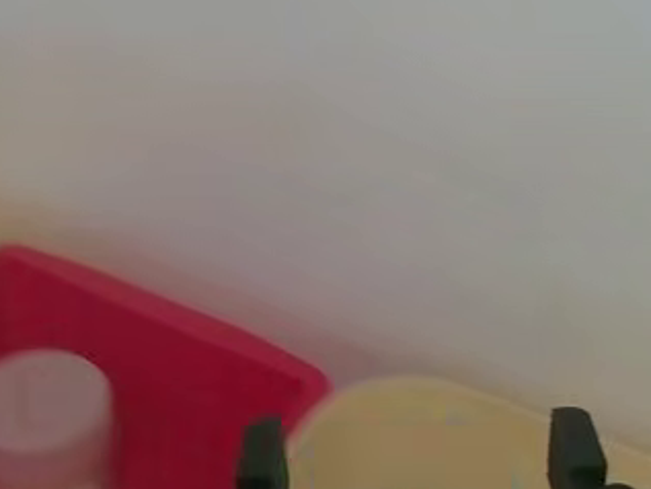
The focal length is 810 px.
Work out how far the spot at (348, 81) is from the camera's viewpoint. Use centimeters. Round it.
In camera coordinates, the spot at (348, 81) has a depth of 33 cm.
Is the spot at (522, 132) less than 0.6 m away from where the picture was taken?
yes
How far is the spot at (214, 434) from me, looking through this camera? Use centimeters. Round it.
Seen from the camera, the spot at (214, 434) lies at a depth of 38 cm.
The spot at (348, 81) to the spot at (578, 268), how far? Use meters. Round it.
The spot at (348, 81) and the spot at (578, 268) are 0.12 m apart.
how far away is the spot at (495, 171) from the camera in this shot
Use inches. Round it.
The spot at (495, 171) sits 13 in from the camera.
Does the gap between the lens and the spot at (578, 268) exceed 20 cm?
yes
